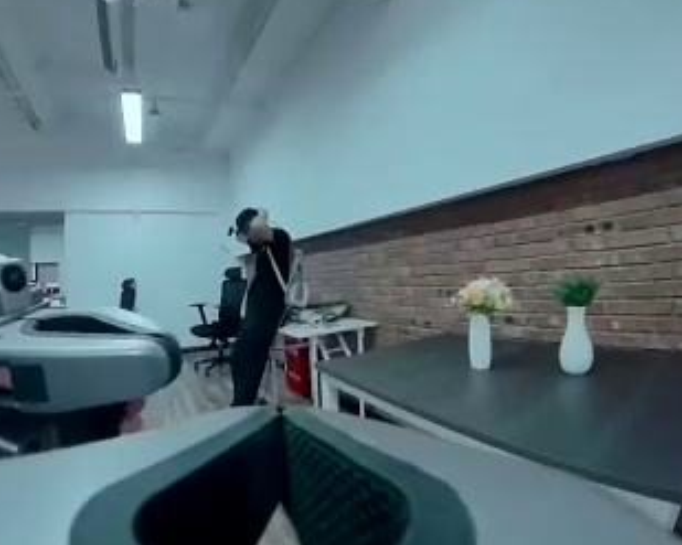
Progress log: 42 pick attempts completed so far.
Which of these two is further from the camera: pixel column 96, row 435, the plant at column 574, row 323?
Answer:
plant at column 574, row 323
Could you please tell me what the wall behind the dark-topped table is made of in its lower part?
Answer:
Brown brick
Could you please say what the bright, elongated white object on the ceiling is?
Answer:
A ceiling light
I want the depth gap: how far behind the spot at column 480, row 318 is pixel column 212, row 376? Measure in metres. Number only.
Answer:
2.33
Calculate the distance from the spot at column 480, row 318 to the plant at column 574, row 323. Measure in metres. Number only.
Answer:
0.30
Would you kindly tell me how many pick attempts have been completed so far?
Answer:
42 pick attempts
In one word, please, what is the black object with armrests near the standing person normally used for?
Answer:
Sitting
